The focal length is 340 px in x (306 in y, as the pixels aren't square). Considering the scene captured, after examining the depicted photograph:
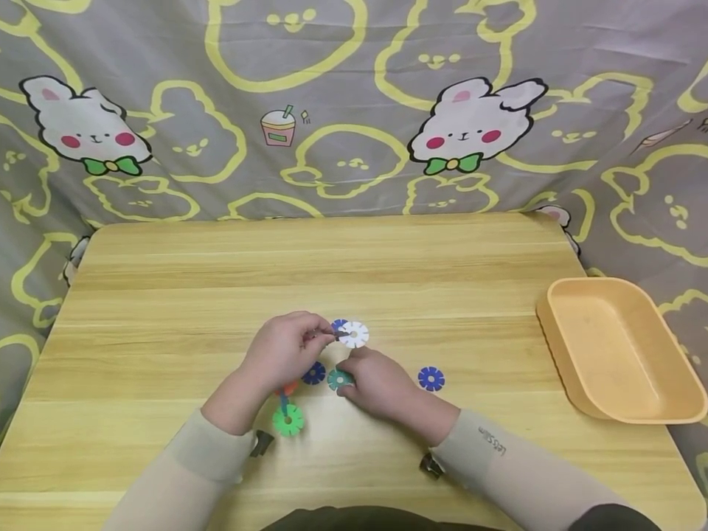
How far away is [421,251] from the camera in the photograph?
28.47 inches

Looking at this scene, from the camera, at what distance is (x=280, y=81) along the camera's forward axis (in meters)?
0.47

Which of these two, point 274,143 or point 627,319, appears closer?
point 274,143

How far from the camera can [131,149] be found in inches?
21.36

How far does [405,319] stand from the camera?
62.4 centimetres

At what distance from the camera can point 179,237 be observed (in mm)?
702

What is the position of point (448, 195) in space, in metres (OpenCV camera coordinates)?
(0.193, -0.160, 0.726)

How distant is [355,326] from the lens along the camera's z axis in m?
0.48

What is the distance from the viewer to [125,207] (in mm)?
664

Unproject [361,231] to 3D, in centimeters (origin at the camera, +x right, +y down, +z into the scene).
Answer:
(1.5, -8.2, 73.8)

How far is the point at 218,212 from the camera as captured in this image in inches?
27.71

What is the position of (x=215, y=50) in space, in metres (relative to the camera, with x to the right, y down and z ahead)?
(-0.175, -0.302, 0.421)

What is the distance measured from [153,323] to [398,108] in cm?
58.2

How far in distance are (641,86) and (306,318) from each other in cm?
57.5

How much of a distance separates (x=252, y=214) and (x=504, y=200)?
0.53 m

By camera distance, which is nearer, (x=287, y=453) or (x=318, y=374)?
(x=287, y=453)

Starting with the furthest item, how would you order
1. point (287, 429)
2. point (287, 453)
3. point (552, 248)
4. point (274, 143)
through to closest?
point (552, 248)
point (274, 143)
point (287, 453)
point (287, 429)

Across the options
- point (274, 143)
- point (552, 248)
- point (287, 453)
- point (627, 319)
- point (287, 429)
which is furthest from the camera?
point (552, 248)

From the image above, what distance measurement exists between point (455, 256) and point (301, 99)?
0.43 meters

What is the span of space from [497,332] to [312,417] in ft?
1.16

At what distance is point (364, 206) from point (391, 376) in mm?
400

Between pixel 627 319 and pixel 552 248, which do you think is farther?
pixel 552 248

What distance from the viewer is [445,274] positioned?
69.1 cm
